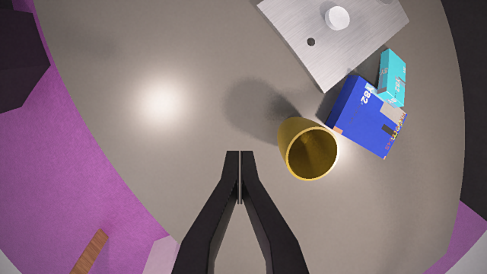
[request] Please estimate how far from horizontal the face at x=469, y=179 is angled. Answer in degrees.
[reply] 90 deg
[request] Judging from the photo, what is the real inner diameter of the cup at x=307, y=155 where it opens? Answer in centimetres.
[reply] 5.6 cm
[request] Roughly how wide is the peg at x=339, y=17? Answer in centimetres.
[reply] 3.0 cm
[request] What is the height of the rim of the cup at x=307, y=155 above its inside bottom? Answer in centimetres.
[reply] 7.3 cm
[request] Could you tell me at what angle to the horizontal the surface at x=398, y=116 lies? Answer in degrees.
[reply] 0 deg
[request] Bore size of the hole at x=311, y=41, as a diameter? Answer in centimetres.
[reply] 1.1 cm
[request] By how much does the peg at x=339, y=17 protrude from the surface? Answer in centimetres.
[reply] 1.3 cm
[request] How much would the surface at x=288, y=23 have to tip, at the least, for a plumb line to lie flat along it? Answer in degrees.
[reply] 90 deg
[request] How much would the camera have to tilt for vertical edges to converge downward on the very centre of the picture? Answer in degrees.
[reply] 18 deg
